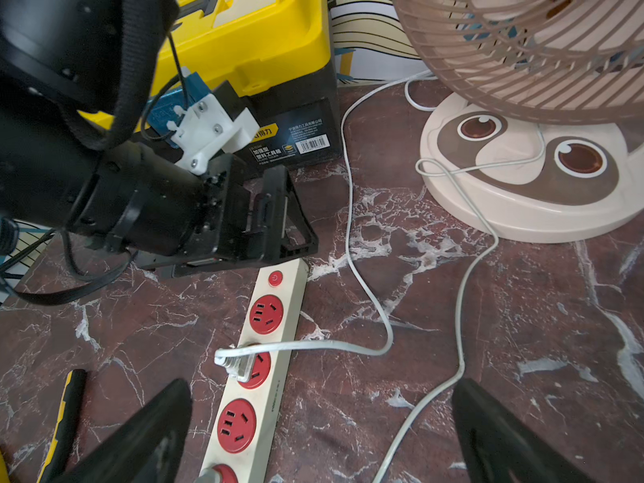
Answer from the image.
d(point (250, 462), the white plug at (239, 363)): 70mm.
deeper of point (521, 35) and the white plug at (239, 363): The white plug at (239, 363).
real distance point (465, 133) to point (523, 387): 237mm.
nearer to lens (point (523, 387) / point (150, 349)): Point (523, 387).
